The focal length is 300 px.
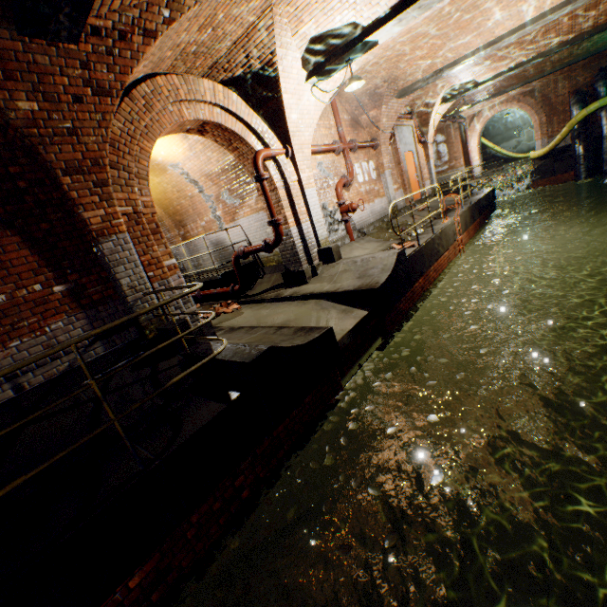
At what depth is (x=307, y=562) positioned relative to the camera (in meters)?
4.29

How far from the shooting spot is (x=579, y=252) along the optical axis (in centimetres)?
1720

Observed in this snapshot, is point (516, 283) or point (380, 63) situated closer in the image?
point (380, 63)

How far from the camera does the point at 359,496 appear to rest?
5.34 metres

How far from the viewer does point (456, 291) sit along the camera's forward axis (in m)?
10.2

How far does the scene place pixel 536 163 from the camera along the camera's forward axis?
19.7 meters

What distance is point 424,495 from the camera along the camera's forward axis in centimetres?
643

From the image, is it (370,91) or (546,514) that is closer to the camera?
(546,514)

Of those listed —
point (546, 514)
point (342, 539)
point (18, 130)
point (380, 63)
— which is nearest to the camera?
point (18, 130)

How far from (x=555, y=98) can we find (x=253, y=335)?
24023 mm

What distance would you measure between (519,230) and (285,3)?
69.5ft

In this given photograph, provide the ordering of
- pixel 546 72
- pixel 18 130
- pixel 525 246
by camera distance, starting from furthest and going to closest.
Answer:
pixel 525 246 > pixel 546 72 > pixel 18 130

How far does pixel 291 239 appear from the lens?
7.83m

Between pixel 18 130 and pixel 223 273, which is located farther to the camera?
pixel 223 273

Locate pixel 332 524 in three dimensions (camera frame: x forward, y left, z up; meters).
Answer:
(4.73, -0.45, -3.45)

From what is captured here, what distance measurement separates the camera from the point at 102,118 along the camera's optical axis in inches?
164

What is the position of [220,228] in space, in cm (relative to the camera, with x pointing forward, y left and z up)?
(1045, 286, 260)

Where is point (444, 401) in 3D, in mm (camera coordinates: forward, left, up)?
(8414, -3905, -2721)

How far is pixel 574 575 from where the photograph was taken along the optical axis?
16.6 feet

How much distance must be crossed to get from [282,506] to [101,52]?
6.20m

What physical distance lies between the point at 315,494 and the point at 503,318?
11.6m

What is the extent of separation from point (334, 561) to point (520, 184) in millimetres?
22336

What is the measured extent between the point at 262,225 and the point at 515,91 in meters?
19.9
